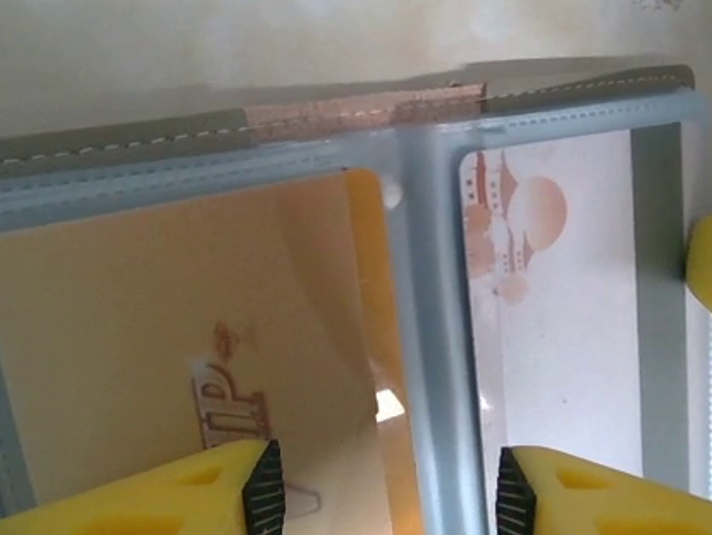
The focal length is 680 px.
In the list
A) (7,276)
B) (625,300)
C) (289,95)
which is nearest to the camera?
(7,276)

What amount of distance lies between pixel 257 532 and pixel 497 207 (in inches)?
2.42

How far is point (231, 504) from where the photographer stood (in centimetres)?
7.5

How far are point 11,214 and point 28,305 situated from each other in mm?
11

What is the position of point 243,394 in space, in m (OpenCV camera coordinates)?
(-0.015, 0.017, 0.095)

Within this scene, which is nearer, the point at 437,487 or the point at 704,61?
the point at 437,487

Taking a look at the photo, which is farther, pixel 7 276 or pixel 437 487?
pixel 437 487

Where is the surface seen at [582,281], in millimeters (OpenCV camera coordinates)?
(41, 2, 121)

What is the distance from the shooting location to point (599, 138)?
118 millimetres

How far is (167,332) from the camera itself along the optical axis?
89mm

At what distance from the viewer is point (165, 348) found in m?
0.09

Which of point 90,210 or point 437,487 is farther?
point 437,487

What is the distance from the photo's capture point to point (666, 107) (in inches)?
4.88

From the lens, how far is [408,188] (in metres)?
0.10

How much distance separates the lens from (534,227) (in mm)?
115

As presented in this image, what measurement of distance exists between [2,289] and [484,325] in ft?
0.23

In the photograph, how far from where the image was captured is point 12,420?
3.31 inches

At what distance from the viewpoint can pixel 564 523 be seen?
69 mm

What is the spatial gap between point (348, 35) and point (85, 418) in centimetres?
6.9

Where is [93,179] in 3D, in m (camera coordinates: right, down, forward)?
(-0.032, -0.011, 0.084)

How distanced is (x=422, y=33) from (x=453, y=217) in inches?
1.29

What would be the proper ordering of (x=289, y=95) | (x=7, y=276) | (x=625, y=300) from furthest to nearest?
1. (x=625, y=300)
2. (x=289, y=95)
3. (x=7, y=276)
